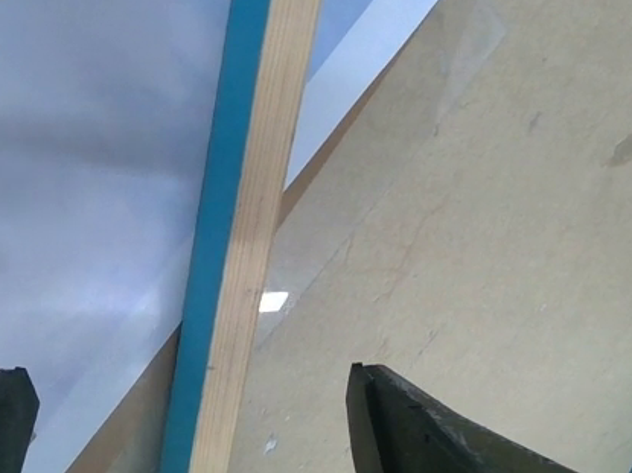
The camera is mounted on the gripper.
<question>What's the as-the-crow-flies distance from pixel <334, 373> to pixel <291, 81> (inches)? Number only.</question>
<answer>4.8</answer>
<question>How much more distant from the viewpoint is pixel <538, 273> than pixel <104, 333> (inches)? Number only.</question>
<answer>4.1</answer>
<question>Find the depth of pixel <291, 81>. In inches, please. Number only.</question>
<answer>6.9</answer>
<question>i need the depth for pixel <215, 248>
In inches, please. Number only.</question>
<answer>7.3</answer>
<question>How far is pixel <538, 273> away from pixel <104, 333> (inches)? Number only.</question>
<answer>7.4</answer>
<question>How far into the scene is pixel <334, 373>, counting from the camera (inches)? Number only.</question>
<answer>9.9</answer>
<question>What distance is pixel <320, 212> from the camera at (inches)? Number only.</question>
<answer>8.6</answer>
